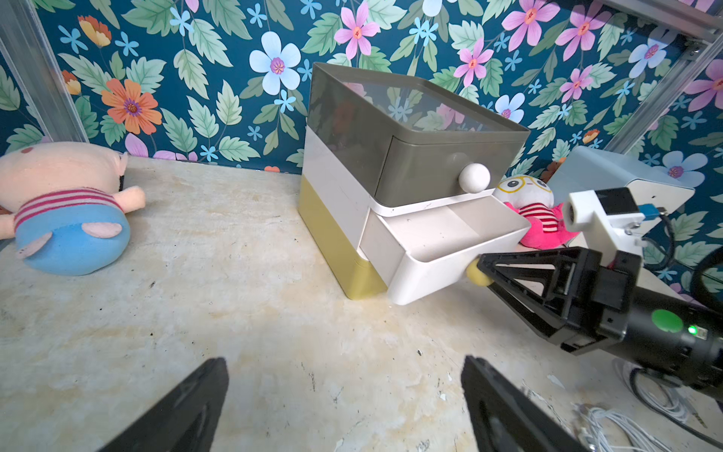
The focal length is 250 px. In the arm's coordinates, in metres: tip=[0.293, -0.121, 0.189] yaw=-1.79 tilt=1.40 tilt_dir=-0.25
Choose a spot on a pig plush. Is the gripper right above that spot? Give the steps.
Pig plush: at (66, 211)
Spot straight below the gripper: below the image
Offset right in the image ≈ -0.271 m
Offset up in the image ≈ 0.167 m
Image right, in the arm's axes = (cos(yaw), sin(yaw)) = (cos(-1.79), sin(-1.79)) = (-0.217, -0.976)
Image up, in the arm's axes = (-sin(yaw), cos(yaw)) = (0.976, -0.217)
Move = offset right × image right + offset up × image up = -0.271 × (-0.217, -0.976) + 0.167 × (0.976, -0.217) = (0.222, 0.228) m
Goal = tip + move = (0.293, -0.121) + (0.222, 0.228) = (0.515, 0.107) m
Length of the move = √(0.222² + 0.228²) = 0.318 m
Lined up (within 0.02 m)? 0.318 ≥ 0.02, so no
